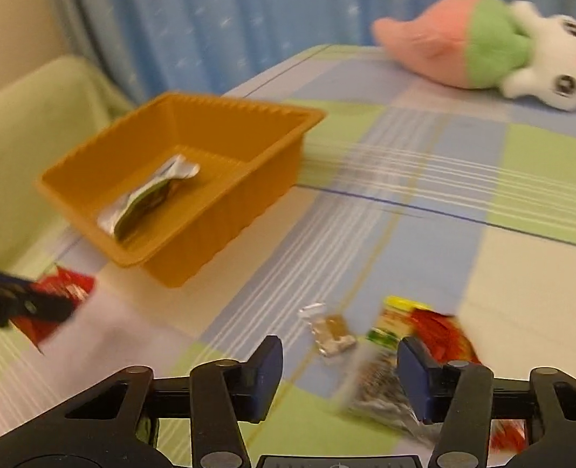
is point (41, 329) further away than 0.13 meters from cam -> yes
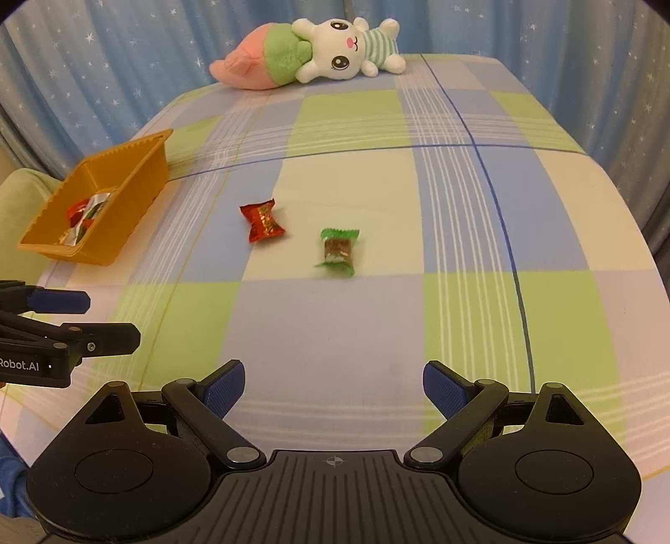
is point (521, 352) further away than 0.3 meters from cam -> no
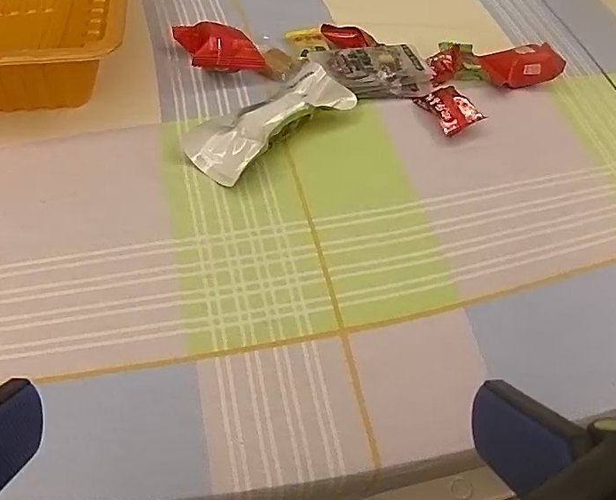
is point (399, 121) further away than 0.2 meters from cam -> yes
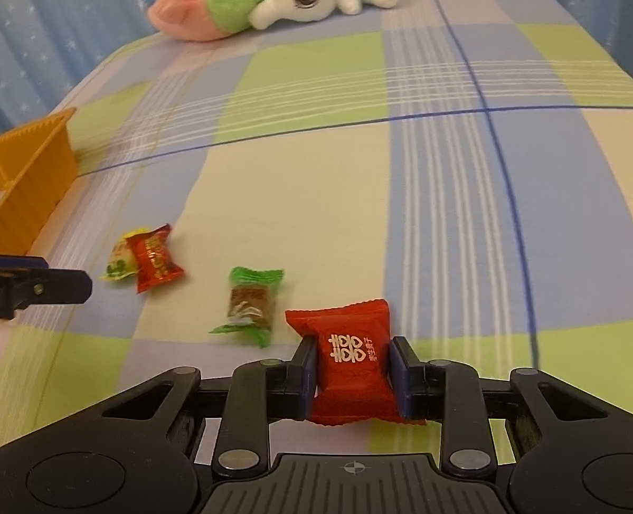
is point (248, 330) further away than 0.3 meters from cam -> no
